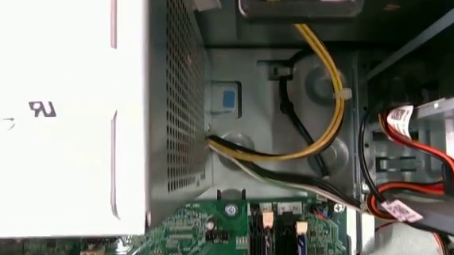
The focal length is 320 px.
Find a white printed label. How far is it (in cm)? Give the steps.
Location: (396, 208)
Endpoints: (386, 201), (415, 221)
Span in the image = sqrt((415 - 386)^2 + (221 - 201)^2) = 35 px
Actual span: about 1.6 cm
Depth = focal length * actual span / span in the image = 320 * 1.6 / 35 = 14.6 cm
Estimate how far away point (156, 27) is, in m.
0.081
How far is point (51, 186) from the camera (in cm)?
7.1
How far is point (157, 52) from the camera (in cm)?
8.3
